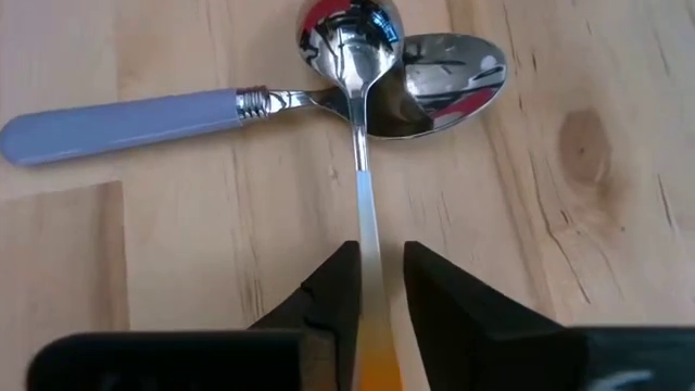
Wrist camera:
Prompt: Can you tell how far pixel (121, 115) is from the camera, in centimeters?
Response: 10.5

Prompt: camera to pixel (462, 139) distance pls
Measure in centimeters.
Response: 10.6

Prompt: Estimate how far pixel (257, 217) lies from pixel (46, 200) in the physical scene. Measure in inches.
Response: 2.8

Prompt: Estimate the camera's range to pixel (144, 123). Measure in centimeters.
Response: 10.3

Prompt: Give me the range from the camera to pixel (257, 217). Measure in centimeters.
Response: 10.3

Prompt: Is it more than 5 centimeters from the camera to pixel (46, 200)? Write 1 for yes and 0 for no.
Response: 1

